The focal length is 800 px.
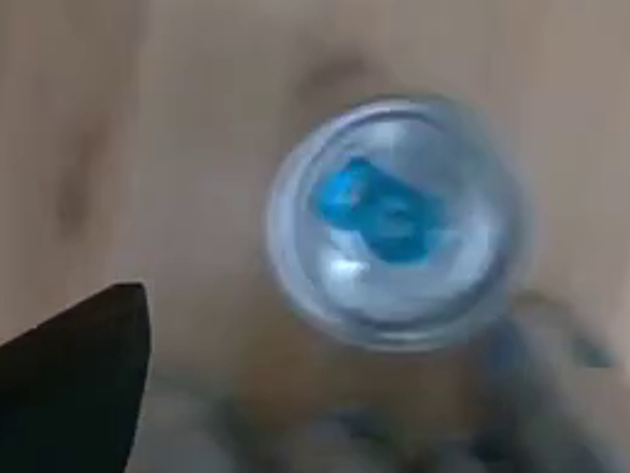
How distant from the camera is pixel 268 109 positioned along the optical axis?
0.288m

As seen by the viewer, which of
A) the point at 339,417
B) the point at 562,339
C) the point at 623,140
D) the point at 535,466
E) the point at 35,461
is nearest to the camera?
the point at 35,461

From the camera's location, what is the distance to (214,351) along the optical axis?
0.311 metres

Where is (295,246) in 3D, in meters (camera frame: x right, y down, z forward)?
(-0.004, 0.002, 0.165)

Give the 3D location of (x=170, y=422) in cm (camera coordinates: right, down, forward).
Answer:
(-4.8, 6.2, 27.3)

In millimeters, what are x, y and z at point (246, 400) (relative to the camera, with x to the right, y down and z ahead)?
(-26, 63, 315)

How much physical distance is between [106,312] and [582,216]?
0.240m

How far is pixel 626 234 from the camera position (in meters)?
0.300

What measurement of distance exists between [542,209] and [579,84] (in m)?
0.049

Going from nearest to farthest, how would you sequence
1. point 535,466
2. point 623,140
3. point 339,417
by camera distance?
point 535,466, point 623,140, point 339,417

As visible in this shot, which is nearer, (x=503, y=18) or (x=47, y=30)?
(x=503, y=18)

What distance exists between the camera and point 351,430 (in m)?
0.313

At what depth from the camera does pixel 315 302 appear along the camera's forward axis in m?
0.168

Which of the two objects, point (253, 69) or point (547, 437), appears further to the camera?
point (253, 69)

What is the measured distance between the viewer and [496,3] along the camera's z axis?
279mm

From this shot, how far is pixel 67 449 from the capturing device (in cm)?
8.4

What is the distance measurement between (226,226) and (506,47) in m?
0.122

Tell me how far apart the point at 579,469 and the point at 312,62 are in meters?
0.161

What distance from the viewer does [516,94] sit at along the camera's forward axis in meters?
0.287

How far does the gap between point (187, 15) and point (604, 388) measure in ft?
0.606

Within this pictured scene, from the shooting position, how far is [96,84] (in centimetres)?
32.7

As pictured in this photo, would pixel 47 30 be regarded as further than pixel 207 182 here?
Yes

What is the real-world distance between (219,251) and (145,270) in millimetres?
28
